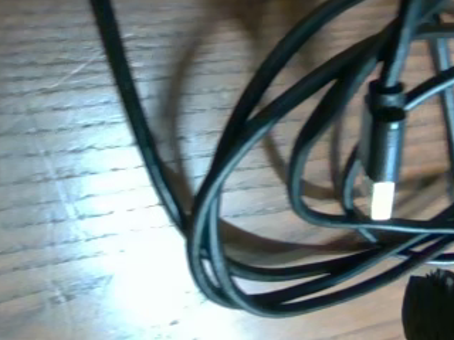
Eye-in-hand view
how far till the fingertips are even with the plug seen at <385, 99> For the fingertips to be even with the plug seen at <385, 99>, the arm must advance 2.1 centimetres.
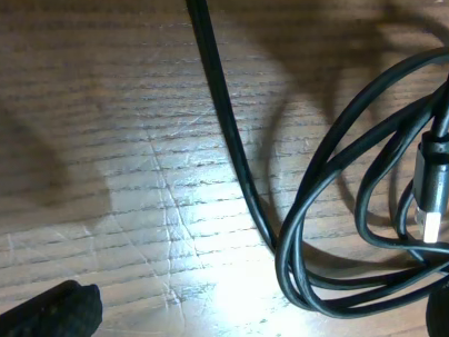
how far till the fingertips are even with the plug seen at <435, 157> For the fingertips to be even with the plug seen at <435, 157>, the arm must advance 1.9 centimetres.
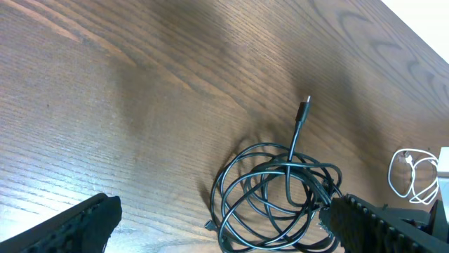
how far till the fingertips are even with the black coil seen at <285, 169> For the fingertips to be even with the black coil seen at <285, 169>, the arm must advance 13.8 centimetres.
